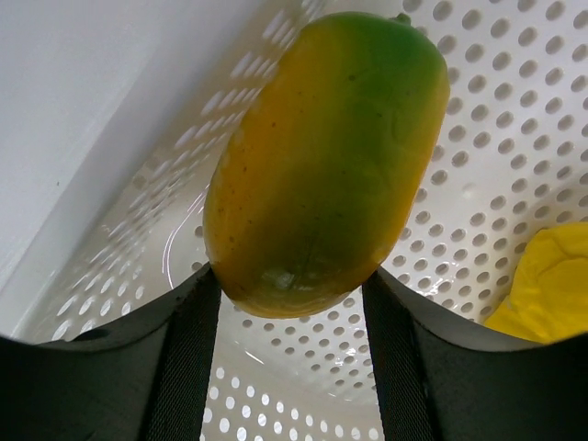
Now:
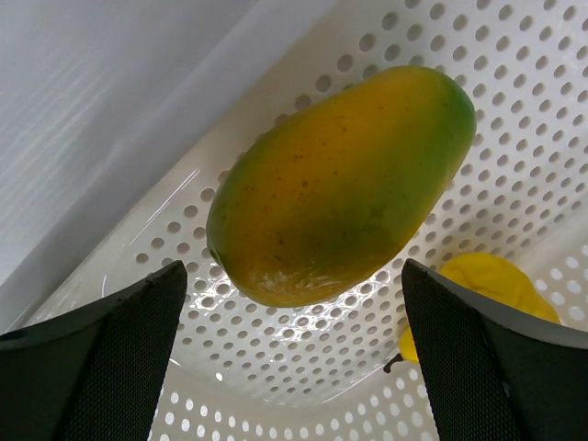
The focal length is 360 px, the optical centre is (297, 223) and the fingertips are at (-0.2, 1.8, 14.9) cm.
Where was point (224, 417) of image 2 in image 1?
[301, 415]
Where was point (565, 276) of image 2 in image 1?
out of view
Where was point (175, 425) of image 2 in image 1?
[252, 419]
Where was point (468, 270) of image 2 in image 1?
[563, 238]
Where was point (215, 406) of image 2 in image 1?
[291, 403]
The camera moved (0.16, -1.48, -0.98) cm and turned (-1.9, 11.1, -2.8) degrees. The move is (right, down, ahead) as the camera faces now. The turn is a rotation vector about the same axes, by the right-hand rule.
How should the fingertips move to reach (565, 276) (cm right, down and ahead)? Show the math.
In image 1: out of view, so can't triangulate
Depth by eye ≈ 21.4 cm
Right of the camera ≈ 16.2 cm
Down from the camera ≈ 3.2 cm
From the fingertips = (right, down, depth) - fingertips = (16.2, 3.2, 21.4) - (-0.2, 1.8, 14.9) = (16.4, 1.4, 6.5) cm
Between the fingers? no
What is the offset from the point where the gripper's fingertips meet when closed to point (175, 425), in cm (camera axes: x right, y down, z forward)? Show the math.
In image 1: (252, 419)
Lens distortion: small
With the camera's turn undone = (252, 419) rotated by (1.9, -11.1, 2.8) degrees = (170, 408)
Parallax in y = 408 - 425 = -17 px
Pixels from centre = 408 - 223 = 185 px
Depth = (focal length × move down - pixels from centre × move ahead) / parallax = (360 × (-1.48) - 185 × (-0.98)) / (-17) = (-532.8 - (-181.3)) / (-17) = -351.5 / (-17) = 20.7 cm
Right of the camera ≈ -7.1 cm
Down from the camera ≈ 11.8 cm
From the fingertips = (right, down, depth) - fingertips = (-7.1, 11.8, 20.7) - (-0.2, 1.8, 14.9) = (-6.9, 10.0, 5.8) cm
Between the fingers? no
